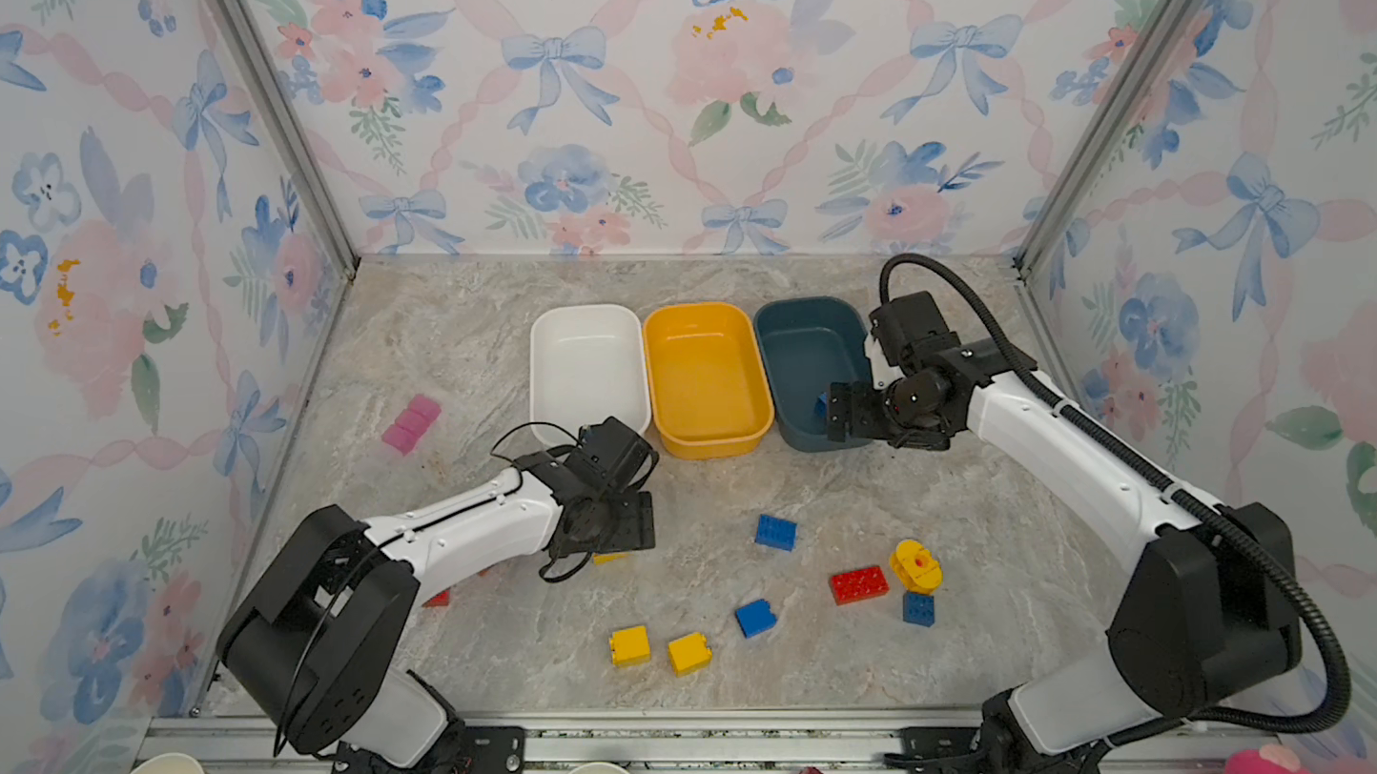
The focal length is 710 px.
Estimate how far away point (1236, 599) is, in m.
0.478
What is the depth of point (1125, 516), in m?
0.480
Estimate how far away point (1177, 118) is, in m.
0.929
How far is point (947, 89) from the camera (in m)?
1.024
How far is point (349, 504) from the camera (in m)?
0.947
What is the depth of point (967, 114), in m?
1.048
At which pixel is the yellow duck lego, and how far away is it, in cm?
(912, 562), 87.2 cm
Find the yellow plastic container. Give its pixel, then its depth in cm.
(712, 400), 103.8 cm
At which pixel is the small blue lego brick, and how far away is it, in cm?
(919, 608), 84.6 cm
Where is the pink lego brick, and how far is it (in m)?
(421, 413), 1.021 m
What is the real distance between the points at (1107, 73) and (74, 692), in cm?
141.8
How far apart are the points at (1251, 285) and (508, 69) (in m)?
0.958
